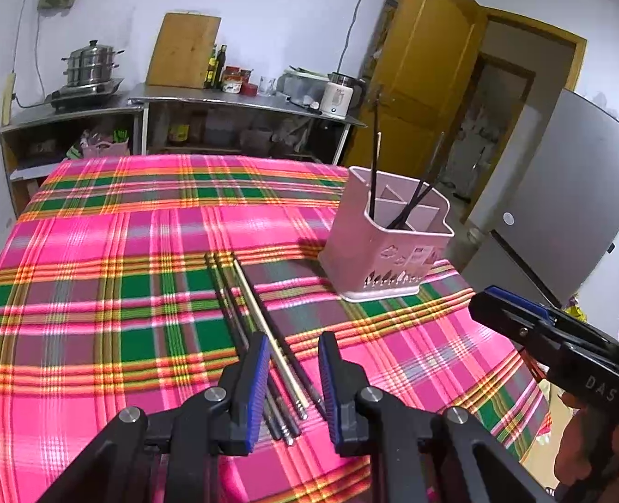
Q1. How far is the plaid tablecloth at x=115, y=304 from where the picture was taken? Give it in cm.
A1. Looks like 24.4 centimetres.

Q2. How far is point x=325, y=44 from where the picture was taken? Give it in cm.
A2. Looks like 144.1 centimetres.

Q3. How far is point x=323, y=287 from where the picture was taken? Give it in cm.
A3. Looks like 36.0 centimetres.

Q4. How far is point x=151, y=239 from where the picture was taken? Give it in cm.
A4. Looks like 33.1 centimetres.

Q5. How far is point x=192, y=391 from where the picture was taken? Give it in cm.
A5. Looks like 20.9 centimetres.

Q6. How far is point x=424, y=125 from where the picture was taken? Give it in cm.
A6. Looks like 173.3 centimetres.

